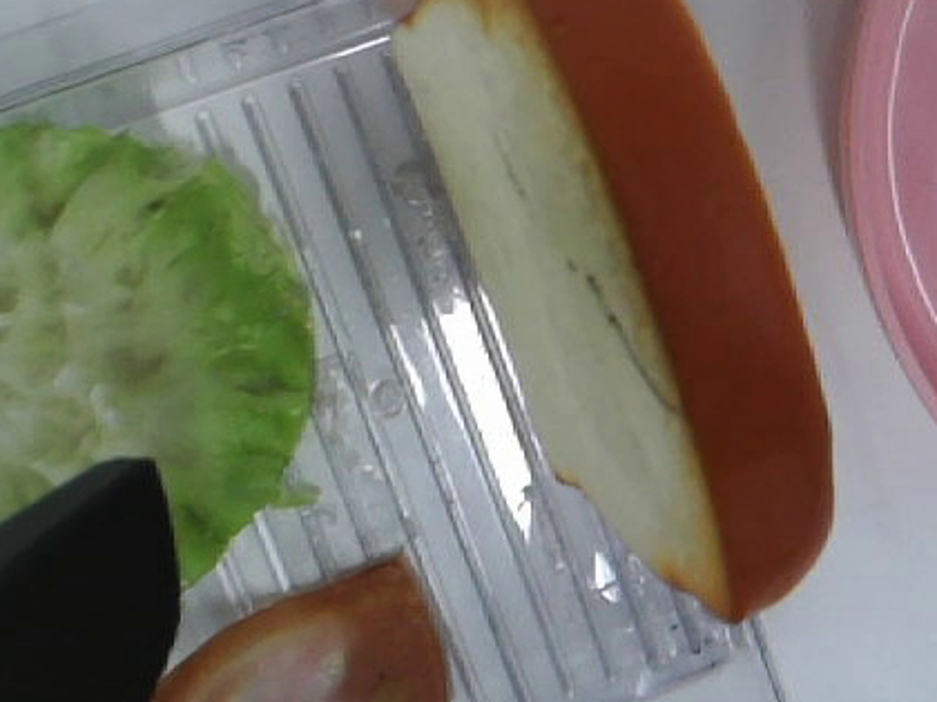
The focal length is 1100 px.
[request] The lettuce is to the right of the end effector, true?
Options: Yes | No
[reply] No
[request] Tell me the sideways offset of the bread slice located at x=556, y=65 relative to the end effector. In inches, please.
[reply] 0.3 inches to the left
